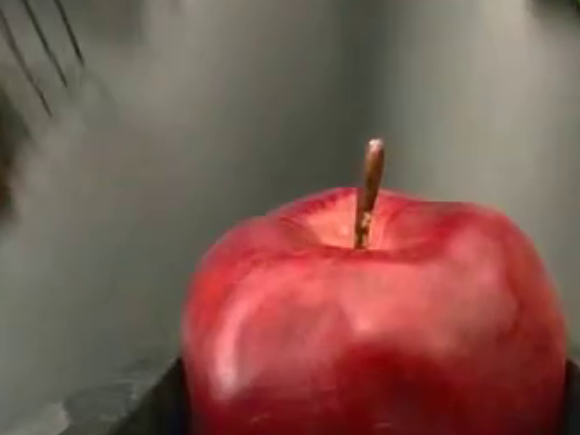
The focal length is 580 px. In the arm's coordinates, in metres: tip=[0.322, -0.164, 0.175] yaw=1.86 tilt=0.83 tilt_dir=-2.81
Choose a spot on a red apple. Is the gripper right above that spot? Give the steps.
Red apple: at (373, 373)
Going straight down, the gripper lands at: (365, 356)
Offset right in the picture: about 0.000 m
Offset up in the picture: about -0.013 m
Picture right, in the arm's axes = (cos(yaw), sin(yaw)) = (cos(1.86), sin(1.86)) = (-0.285, 0.958)
Picture up, in the arm's axes = (-sin(yaw), cos(yaw)) = (-0.958, -0.285)
Move = offset right * picture right + offset up * picture up = 0.000 * (-0.285, 0.958) + (-0.013) * (-0.958, -0.285) = (0.012, 0.004) m
New position = tip + move = (0.322, -0.164) + (0.012, 0.004) = (0.334, -0.160) m
Length of the move = sqrt(0.012^2 + 0.004^2) = 0.013 m
Lined up (within 0.02 m)? 0.013 < 0.02, so yes
